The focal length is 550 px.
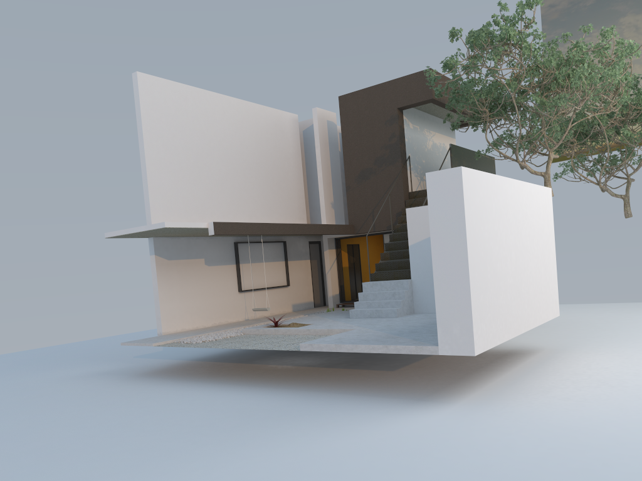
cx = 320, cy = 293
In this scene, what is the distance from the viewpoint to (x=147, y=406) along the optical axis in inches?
336

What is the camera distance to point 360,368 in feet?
33.2

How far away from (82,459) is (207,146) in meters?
9.21

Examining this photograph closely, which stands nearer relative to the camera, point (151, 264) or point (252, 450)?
point (252, 450)

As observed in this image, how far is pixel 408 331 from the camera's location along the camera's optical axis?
901 centimetres

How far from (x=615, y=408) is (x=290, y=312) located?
10421mm

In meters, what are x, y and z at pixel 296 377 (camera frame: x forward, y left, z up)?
(9.75, 0.43, -1.50)

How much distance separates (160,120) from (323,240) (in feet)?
18.7

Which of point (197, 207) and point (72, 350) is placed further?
point (72, 350)

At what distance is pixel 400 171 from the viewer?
46.4 feet

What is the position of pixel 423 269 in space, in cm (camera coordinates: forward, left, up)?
(1164, -216, 49)

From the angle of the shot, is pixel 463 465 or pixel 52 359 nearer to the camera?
pixel 463 465

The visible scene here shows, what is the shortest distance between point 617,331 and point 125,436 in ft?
33.3

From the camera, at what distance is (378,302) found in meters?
11.7

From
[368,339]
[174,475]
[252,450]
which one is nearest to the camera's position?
[174,475]

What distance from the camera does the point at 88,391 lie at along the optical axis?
10.1 metres

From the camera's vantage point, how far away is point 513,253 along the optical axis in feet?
27.1

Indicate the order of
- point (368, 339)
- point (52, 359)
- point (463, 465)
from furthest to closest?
point (52, 359), point (368, 339), point (463, 465)

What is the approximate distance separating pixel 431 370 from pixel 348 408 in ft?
8.31

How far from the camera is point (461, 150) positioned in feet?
46.9

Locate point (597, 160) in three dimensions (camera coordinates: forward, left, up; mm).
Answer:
(18299, -9151, 4373)

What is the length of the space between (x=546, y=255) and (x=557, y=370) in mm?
2184

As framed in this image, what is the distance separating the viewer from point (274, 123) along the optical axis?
15633 mm
